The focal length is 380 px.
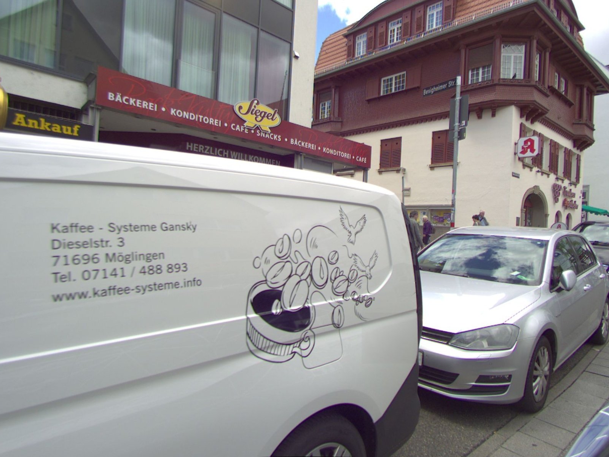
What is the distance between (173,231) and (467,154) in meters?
17.2

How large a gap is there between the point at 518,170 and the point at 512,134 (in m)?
1.44

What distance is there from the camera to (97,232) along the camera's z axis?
116 cm

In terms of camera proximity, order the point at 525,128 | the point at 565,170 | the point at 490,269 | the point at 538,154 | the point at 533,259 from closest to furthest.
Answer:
the point at 533,259
the point at 490,269
the point at 538,154
the point at 525,128
the point at 565,170

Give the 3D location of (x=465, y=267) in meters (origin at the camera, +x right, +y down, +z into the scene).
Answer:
(1.81, 0.42, 4.25)

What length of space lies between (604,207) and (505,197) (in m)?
15.3

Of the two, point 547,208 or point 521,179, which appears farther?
point 547,208

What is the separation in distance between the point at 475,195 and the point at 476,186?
2.56ft

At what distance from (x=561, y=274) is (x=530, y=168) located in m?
14.9

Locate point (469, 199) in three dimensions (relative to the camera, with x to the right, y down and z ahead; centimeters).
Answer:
(720, -122, 1638)

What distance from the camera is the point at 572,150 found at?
63.6 ft

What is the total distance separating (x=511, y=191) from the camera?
1514 centimetres

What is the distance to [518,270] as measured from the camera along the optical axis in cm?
382

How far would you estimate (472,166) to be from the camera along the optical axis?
16.3 meters

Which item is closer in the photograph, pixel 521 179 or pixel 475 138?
pixel 521 179

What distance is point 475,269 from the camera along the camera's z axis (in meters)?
5.02

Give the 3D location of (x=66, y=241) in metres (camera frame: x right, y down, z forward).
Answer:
(-0.68, 0.03, 1.08)

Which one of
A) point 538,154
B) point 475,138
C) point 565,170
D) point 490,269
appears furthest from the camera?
point 565,170

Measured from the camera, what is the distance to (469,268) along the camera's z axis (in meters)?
5.20

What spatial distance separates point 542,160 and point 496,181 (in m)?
3.09

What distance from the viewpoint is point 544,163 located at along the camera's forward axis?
17.2 m

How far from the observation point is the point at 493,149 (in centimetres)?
1570

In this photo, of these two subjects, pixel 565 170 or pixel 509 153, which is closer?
pixel 509 153
